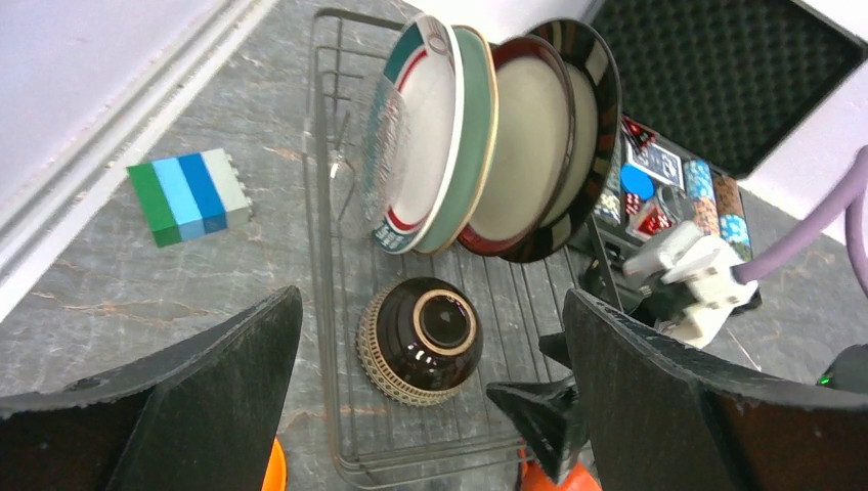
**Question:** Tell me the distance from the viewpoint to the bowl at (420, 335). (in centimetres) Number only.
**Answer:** 33.3

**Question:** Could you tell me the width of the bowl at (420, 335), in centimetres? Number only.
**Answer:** 10.0

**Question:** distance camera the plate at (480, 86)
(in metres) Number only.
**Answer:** 0.312

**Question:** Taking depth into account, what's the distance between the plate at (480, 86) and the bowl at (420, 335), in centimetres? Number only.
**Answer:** 18.6

